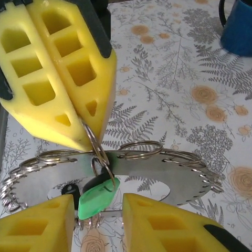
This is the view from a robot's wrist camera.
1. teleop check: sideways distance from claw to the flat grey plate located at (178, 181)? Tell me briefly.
Estimate: 4.5 cm to the right.
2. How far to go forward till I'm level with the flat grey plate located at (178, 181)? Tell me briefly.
1.9 cm or so.
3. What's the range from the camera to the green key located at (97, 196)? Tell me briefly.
About 10.4 cm from the camera.
